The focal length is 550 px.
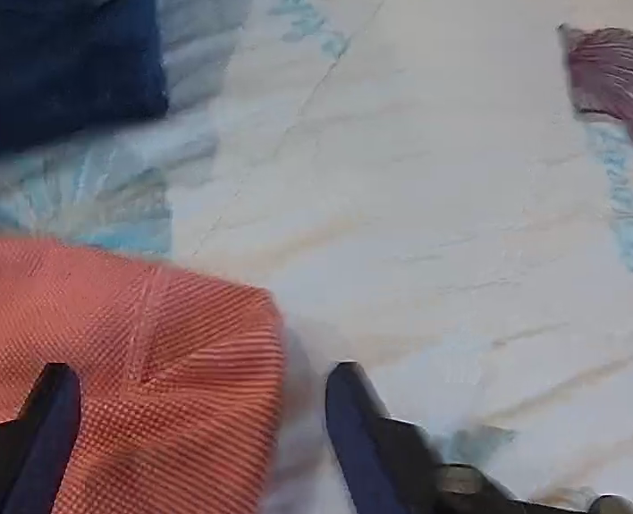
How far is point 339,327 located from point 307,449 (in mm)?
35

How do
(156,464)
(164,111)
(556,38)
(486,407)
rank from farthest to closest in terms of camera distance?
(556,38)
(164,111)
(486,407)
(156,464)

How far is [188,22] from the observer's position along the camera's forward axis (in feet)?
0.737

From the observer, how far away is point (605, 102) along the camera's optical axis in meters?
0.222

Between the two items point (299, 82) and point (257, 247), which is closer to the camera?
point (257, 247)

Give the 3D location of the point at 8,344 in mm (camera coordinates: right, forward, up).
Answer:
(-88, 140, -27)

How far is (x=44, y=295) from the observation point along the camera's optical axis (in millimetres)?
147

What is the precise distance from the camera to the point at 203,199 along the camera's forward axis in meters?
0.173

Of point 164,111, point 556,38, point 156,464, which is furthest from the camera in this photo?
point 556,38

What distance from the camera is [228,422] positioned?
124 millimetres

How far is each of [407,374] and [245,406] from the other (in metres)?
0.045

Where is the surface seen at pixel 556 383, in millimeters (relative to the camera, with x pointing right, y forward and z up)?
(71, 147, -37)

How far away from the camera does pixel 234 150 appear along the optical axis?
18.5cm

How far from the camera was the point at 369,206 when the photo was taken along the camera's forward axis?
17.6 centimetres

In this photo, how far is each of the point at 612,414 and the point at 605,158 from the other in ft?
0.355

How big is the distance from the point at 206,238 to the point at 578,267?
4.87 inches

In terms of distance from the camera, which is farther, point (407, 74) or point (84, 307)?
point (407, 74)

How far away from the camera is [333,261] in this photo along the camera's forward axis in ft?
0.537

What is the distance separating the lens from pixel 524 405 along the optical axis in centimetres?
14.3

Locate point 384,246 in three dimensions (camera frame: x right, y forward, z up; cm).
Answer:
(2.1, 16.7, 0.3)

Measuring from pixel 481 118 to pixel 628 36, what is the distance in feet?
0.459

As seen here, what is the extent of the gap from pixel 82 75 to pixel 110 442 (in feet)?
0.416

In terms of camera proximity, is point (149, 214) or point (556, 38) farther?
point (556, 38)
